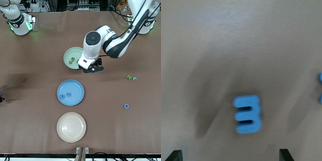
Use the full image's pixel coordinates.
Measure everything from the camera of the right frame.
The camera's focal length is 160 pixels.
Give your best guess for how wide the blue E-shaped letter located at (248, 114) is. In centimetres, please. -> Approximately 2.4 centimetres
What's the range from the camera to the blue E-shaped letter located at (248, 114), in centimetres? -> Approximately 15.3 centimetres
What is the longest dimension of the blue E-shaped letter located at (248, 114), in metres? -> Approximately 0.037 metres
